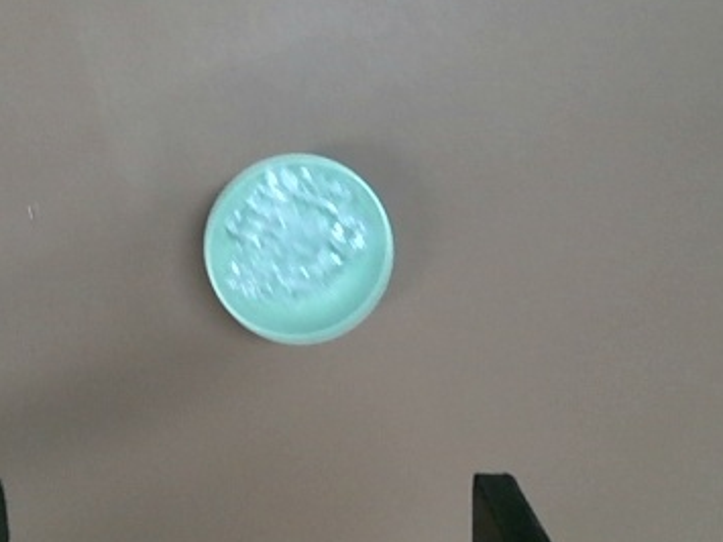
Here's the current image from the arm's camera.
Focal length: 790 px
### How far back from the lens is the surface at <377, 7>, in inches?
23.2

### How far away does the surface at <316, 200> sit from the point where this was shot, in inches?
22.9

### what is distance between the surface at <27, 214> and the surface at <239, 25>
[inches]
8.5

